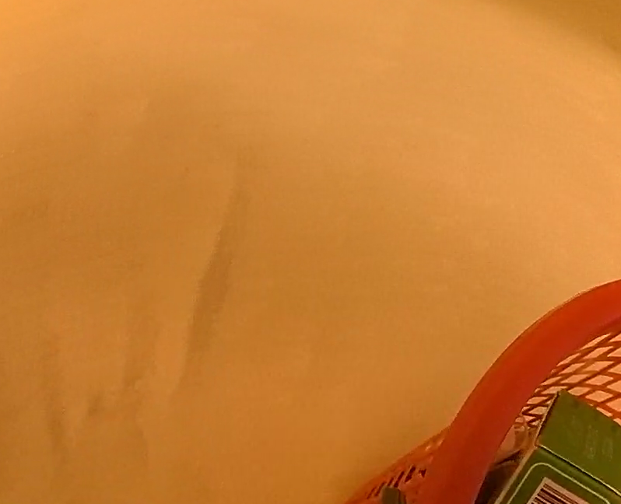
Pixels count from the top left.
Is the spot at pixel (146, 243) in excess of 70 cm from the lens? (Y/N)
N

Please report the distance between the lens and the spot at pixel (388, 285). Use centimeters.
It's about 31.7 cm away.

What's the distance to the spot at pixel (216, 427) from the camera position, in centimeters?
Maybe 28.5 cm.

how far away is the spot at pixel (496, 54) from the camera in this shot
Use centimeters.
Close to 38.7 cm.

